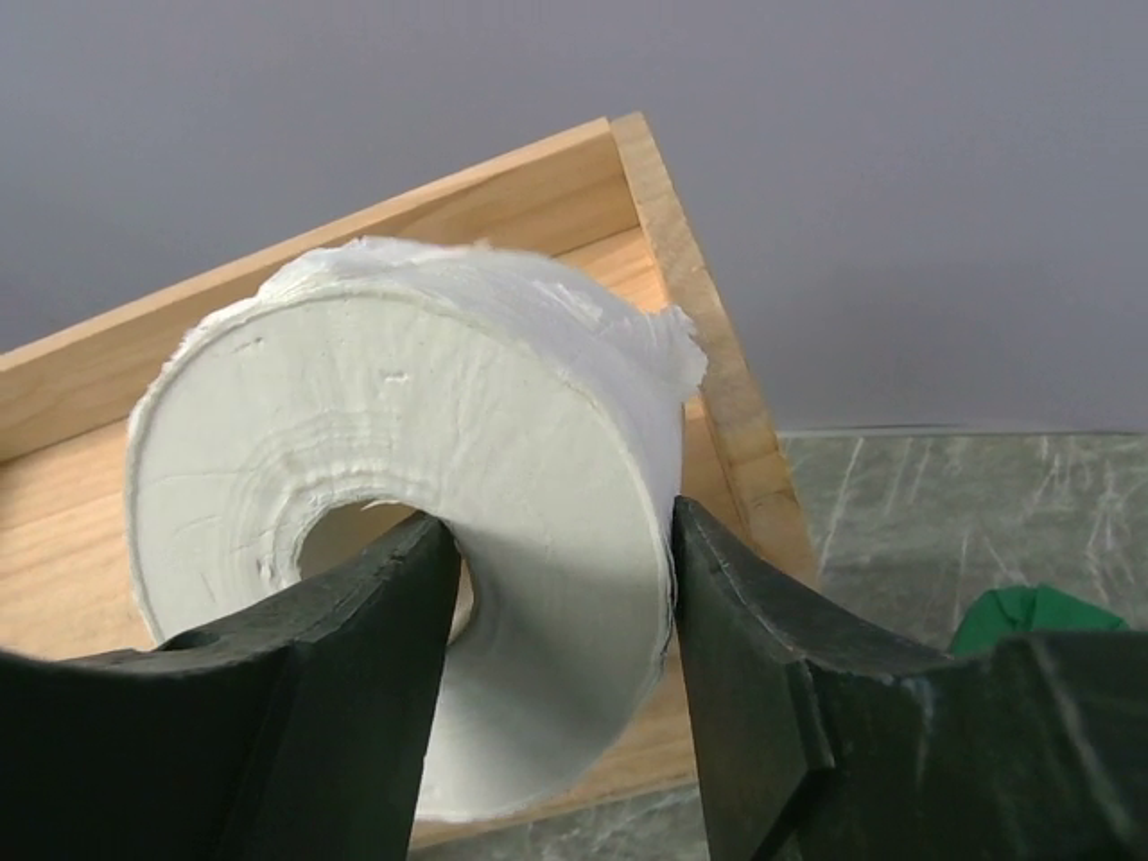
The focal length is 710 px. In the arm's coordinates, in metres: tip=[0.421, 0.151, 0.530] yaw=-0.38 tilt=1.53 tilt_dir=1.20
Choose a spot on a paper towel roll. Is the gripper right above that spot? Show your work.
Paper towel roll: pixel (476, 386)
Spot straight below the gripper: (562, 514)
Gap right in the image ≈ -0.001 m
Gap up in the image ≈ 0.002 m
Image right, in the arm's axes = (cos(yaw), sin(yaw)) = (cos(-0.38), sin(-0.38)) = (0.929, -0.371)
Image up, in the arm's axes = (-sin(yaw), cos(yaw)) = (0.371, 0.929)
Move = gap right × image right + gap up × image up = -0.001 × (0.929, -0.371) + 0.002 × (0.371, 0.929) = (0.000, 0.002) m
Target = tip + move = (0.421, 0.151) + (0.000, 0.002) = (0.421, 0.153) m
Distance to move = √(0.000² + 0.002²) = 0.002 m
Lined up (within 0.02 m)? 0.002 < 0.02, so yes
